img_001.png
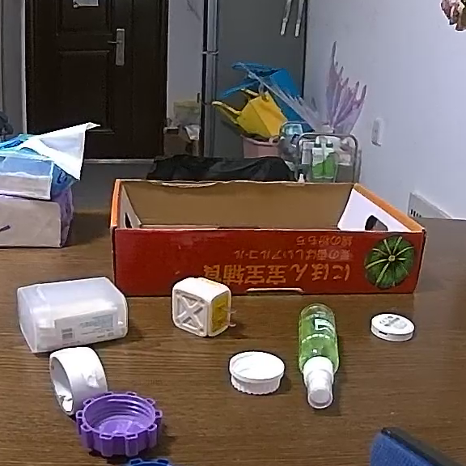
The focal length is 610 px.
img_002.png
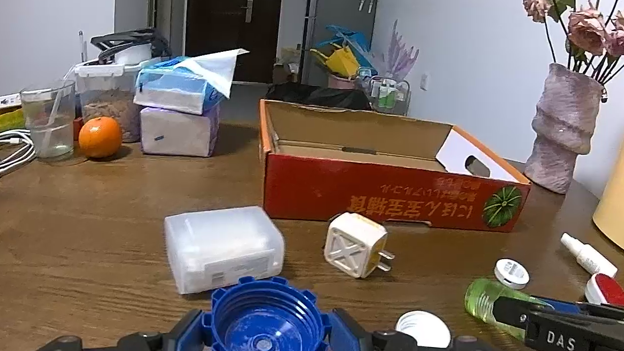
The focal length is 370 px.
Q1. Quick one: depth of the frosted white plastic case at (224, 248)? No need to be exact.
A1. 27 cm

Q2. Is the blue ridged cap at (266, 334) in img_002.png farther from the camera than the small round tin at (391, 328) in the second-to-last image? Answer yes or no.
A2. no

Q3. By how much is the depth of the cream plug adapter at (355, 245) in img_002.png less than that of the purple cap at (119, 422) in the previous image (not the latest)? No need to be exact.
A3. 9 cm

